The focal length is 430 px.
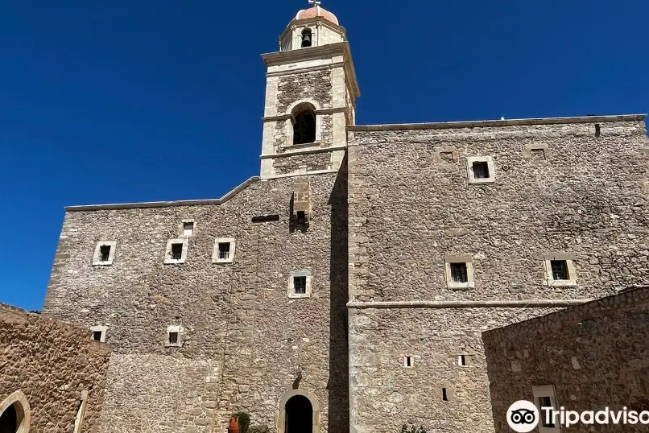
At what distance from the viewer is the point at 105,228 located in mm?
16383

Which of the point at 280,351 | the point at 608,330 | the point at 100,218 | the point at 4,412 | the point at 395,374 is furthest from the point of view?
the point at 100,218

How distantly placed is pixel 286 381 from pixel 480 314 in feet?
19.6

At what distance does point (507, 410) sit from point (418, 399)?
14.0 feet

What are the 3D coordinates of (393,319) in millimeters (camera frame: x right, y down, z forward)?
(1865, 2798, 11684)

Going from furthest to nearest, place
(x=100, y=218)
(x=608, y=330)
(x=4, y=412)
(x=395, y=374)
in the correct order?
(x=100, y=218)
(x=395, y=374)
(x=4, y=412)
(x=608, y=330)

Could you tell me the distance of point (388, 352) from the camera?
1137cm

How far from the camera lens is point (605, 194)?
41.1 feet

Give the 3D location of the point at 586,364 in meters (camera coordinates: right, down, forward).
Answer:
(3.26, 1.85, 5.37)

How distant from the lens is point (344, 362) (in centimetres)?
1283

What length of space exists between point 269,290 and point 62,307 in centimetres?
766

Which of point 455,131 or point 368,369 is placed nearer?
point 368,369

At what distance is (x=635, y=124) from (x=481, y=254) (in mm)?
6664

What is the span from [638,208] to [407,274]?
270 inches

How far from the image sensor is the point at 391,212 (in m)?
13.1

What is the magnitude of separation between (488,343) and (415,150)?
24.9 feet

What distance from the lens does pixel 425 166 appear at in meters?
13.6

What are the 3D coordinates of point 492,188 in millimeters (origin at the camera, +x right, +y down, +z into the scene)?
(5093, -848, 13027)

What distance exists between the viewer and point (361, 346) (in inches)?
453

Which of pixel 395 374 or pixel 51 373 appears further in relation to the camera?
pixel 395 374

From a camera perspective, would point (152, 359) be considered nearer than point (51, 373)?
No

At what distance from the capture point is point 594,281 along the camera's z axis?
11581mm

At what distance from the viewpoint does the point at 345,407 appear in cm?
1239
